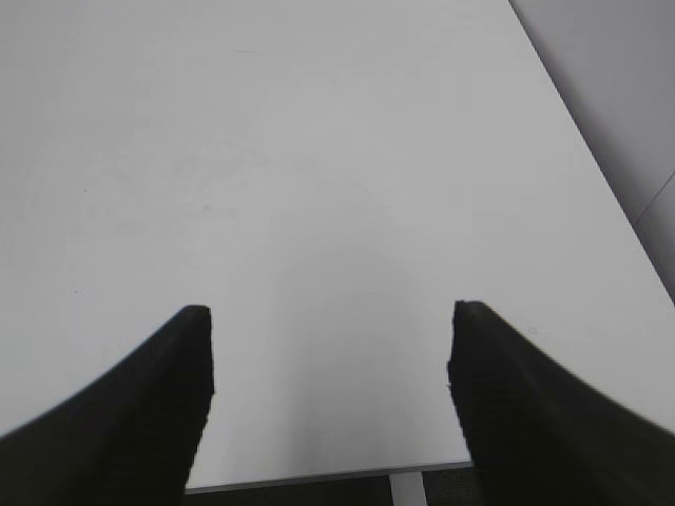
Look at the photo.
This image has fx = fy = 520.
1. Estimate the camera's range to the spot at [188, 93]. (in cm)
52.2 centimeters or so.
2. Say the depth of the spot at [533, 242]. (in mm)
I'd say 434 millimeters.
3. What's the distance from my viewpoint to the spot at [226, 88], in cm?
Roughly 53.0 centimeters from the viewpoint.
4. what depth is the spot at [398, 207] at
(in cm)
Somewhere near 45.0 centimeters.
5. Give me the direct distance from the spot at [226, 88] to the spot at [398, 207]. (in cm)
Looks like 22.4 centimeters.
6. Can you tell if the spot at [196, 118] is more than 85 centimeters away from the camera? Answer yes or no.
No.
